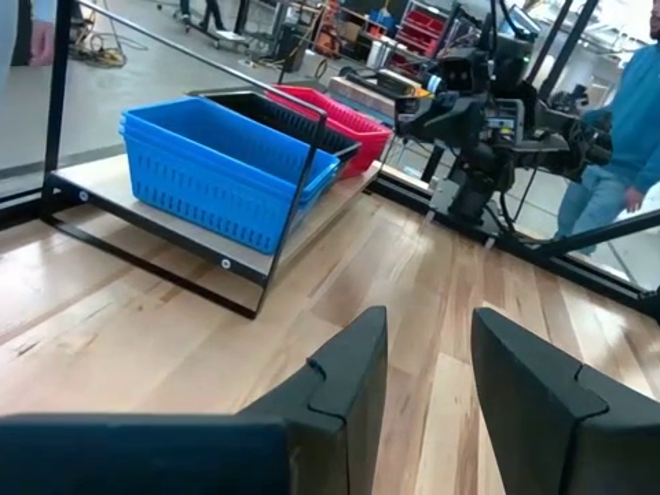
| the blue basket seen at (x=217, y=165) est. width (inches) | 5.8 |
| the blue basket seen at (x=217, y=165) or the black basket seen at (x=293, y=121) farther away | black basket |
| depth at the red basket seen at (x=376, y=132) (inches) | 24.5 |
